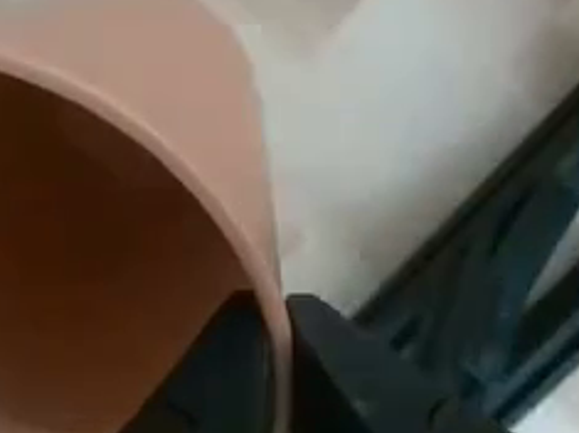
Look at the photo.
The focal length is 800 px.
How far into the scene is pixel 13,47, counting from the camera? Spell it out.
Answer: eight centimetres
So how far away from us is pixel 287,421 in this picture? Spell it out.
Answer: ten centimetres
Compared with pixel 23,139, is pixel 319,25 farther from the camera? True or false?
Answer: true
